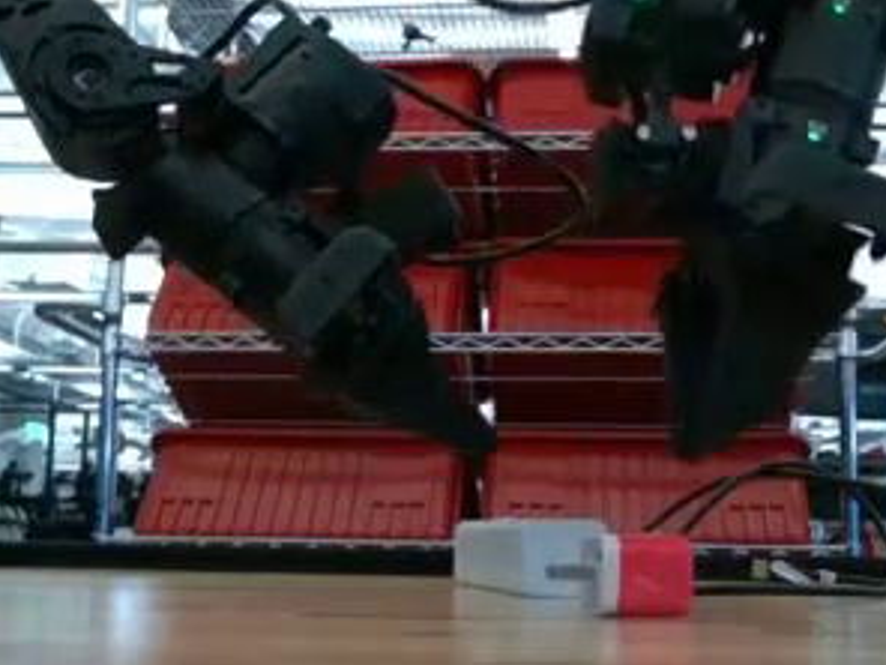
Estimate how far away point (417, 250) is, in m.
0.48
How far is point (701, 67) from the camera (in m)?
0.42
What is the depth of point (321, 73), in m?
0.47
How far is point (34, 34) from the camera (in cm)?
43.3
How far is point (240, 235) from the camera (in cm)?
45.0
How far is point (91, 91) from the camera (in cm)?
43.1
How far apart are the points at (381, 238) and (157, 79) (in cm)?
14.7
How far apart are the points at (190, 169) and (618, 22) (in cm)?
20.6
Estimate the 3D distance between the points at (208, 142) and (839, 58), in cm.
28.9
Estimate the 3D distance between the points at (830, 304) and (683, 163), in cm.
7.9
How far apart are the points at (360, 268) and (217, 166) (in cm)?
12.5
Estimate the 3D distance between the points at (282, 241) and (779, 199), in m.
0.23
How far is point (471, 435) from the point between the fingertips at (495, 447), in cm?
1.5
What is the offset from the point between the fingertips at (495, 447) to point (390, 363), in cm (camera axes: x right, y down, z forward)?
-4.9, -3.9, -1.2
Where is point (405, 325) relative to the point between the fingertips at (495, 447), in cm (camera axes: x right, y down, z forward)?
-4.0, -5.5, -3.2
